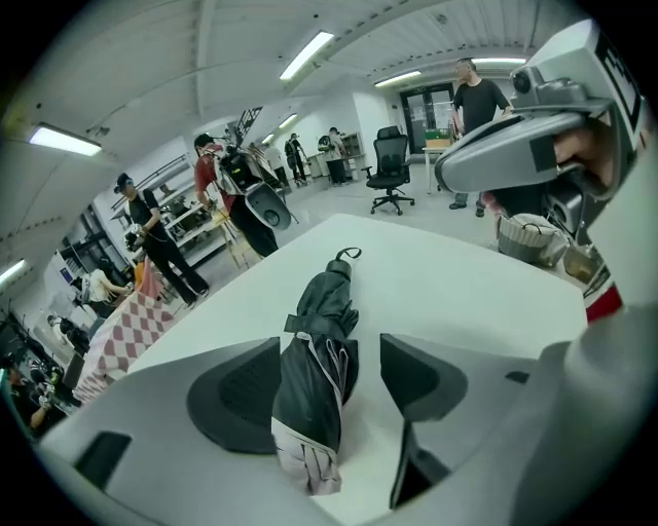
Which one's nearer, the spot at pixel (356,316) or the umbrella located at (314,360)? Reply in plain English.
The umbrella located at (314,360) is in front.
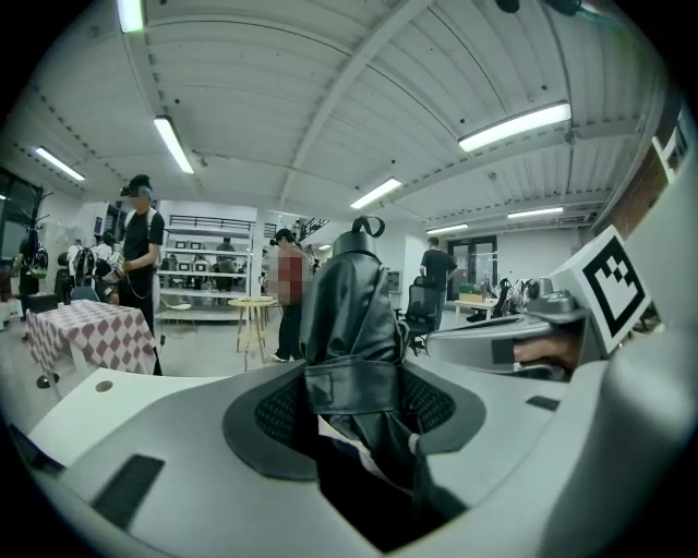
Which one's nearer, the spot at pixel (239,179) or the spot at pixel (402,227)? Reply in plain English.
The spot at pixel (239,179) is in front.
